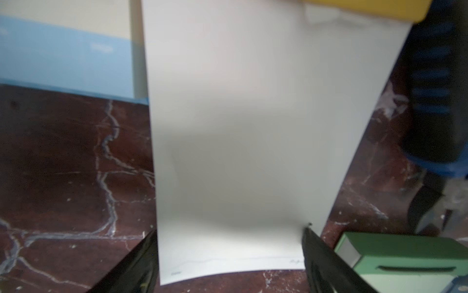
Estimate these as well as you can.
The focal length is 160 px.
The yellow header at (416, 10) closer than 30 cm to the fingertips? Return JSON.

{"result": true}

